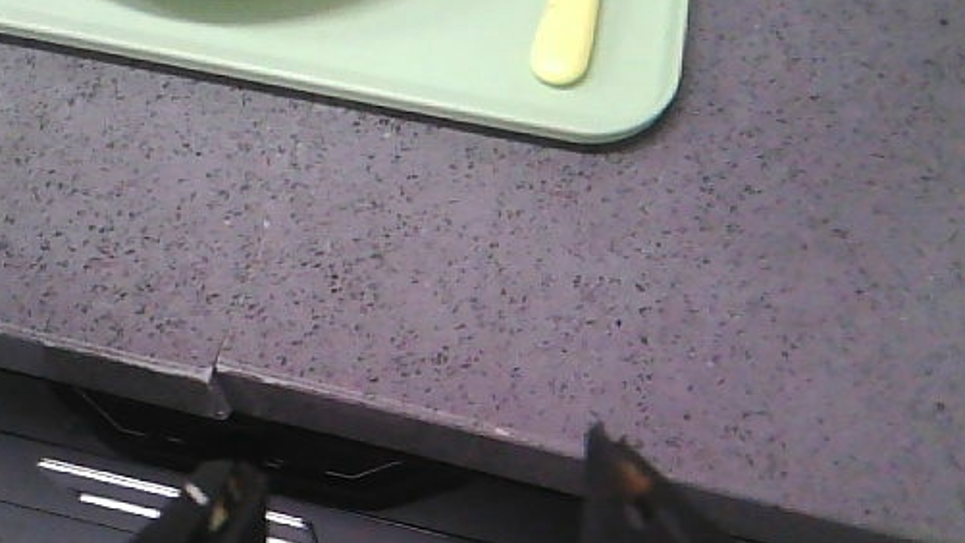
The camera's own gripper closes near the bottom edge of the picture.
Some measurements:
Q1. From fingertips to the fork at (563, 45), what's the distance? Measure in millimetres.
A1. 285 mm

